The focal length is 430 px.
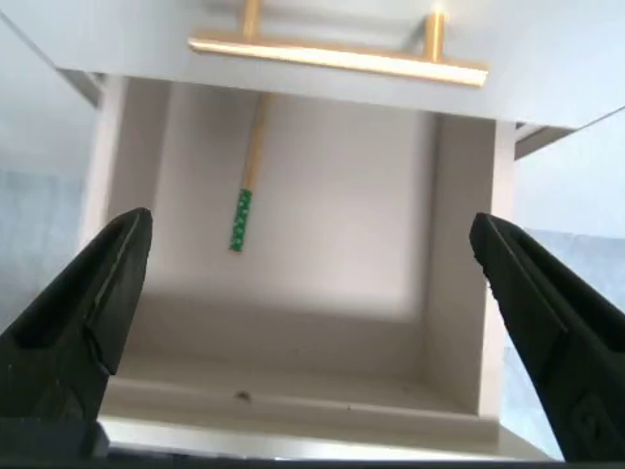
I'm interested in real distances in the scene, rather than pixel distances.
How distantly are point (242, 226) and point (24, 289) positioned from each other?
56.2cm

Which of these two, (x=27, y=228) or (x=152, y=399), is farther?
(x=27, y=228)

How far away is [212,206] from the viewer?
462 mm

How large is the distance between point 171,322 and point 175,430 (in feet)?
0.573

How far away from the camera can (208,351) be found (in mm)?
456

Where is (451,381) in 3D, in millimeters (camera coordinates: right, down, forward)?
(127, 135, 400)

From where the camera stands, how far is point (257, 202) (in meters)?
0.466

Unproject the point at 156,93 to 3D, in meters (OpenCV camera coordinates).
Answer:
(-0.159, -0.144, 0.419)

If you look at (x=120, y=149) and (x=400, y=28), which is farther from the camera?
(x=120, y=149)

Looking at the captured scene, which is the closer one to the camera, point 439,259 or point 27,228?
point 439,259

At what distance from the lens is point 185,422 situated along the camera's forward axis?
304mm

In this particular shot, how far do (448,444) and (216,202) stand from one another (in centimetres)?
31.6

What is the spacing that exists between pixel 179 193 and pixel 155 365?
0.597 ft

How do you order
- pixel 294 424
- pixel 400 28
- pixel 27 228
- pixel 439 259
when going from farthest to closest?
pixel 27 228, pixel 439 259, pixel 294 424, pixel 400 28

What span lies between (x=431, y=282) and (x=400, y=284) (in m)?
0.033

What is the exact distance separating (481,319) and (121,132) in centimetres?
33.4

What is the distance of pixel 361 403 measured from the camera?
13.80 inches

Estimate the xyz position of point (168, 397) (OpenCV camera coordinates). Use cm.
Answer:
(-11.8, 13.3, 33.7)

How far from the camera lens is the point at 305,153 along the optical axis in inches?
18.54

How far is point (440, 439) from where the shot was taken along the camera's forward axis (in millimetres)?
335

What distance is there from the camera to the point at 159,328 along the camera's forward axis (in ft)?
1.487

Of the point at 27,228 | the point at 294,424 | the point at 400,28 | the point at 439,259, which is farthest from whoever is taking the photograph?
the point at 27,228

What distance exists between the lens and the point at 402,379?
1.546 ft
